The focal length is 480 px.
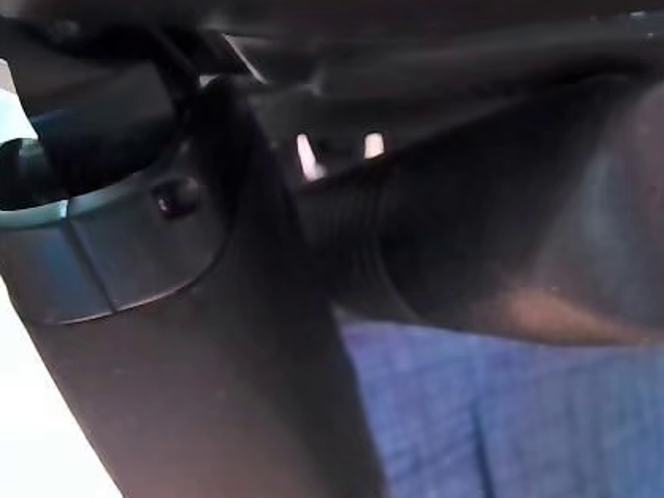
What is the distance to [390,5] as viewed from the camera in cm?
5.2

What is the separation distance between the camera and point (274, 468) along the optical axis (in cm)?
7.7

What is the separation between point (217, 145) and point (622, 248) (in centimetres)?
5.8

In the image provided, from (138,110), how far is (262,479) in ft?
0.194

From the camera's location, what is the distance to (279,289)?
0.238ft

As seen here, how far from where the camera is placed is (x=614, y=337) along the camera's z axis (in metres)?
0.071

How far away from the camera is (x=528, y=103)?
0.241ft

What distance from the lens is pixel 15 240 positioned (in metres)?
0.064

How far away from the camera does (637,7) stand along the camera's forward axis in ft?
0.186

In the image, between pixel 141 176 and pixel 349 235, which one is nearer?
pixel 141 176

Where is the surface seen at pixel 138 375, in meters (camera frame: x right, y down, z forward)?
(-0.028, 0.019, 0.071)

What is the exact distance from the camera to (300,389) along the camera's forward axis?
0.248ft

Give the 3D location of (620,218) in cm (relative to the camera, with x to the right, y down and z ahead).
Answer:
(4.1, -0.4, 6.7)

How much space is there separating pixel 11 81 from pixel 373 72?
4.7cm

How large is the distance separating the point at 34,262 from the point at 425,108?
6.3 centimetres

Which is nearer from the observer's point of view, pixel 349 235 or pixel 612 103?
pixel 612 103

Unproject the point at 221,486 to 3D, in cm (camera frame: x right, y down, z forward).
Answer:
(-1.8, 3.9, 7.8)

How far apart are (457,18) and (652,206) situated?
4.1 cm

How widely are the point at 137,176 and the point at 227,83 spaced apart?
0.018 m

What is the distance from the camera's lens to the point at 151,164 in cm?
6.4
